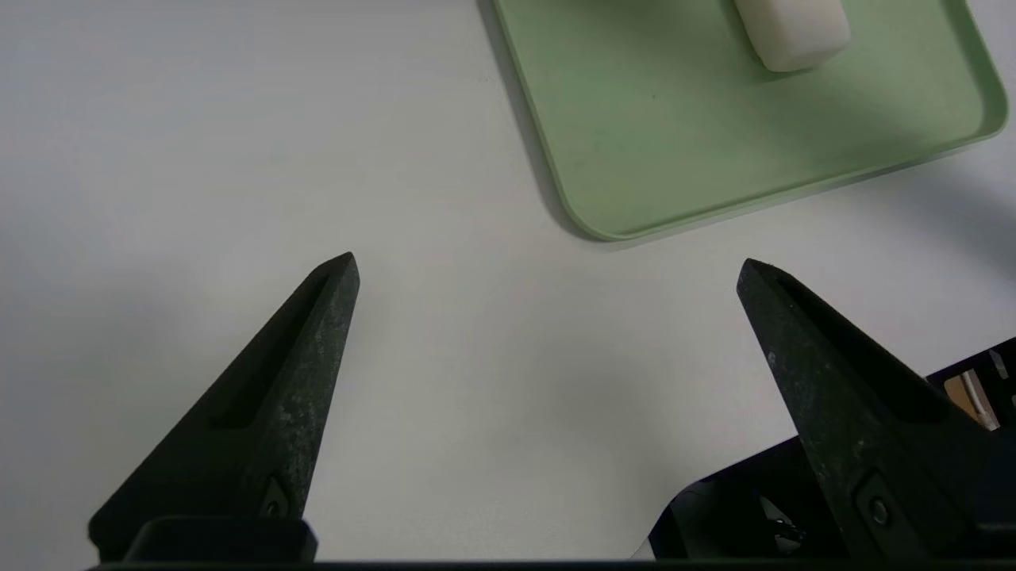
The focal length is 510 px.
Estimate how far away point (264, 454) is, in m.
0.07
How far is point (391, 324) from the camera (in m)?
0.27
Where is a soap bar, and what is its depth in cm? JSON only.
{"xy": [789, 32], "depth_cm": 32.7}
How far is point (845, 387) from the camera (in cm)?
8.4
